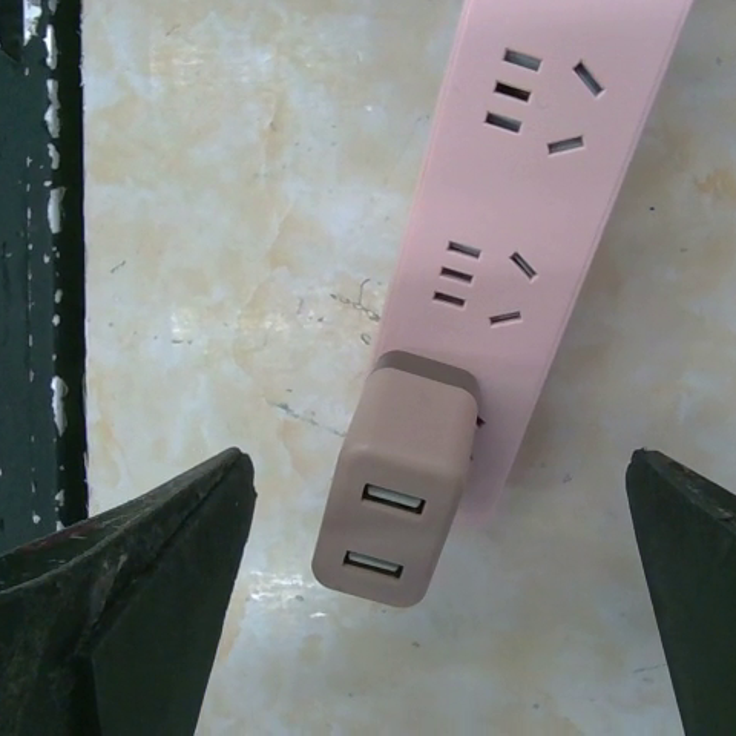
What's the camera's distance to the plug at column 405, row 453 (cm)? 13.5cm.
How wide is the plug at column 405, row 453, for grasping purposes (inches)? 1.0in.
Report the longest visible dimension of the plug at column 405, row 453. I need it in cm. 5.6cm.
